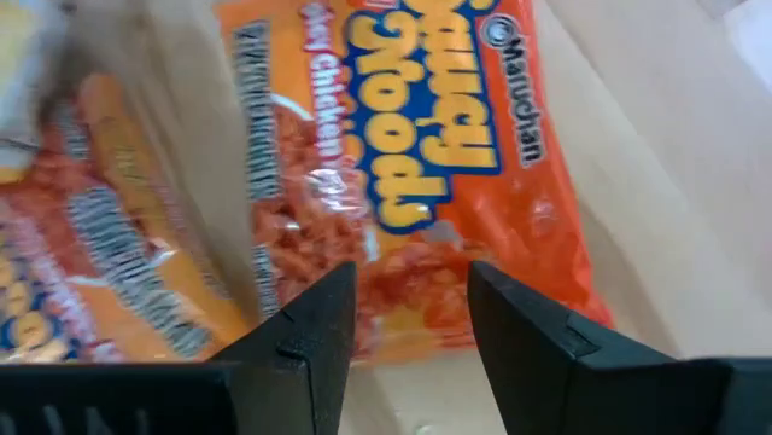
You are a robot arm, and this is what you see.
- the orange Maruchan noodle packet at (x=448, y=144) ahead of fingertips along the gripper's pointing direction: 2.7 centimetres
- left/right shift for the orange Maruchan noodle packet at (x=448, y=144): right 1.0 centimetres
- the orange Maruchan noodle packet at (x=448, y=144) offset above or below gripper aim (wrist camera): up 3.4 centimetres
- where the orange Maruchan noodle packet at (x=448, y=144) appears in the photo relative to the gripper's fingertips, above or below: above
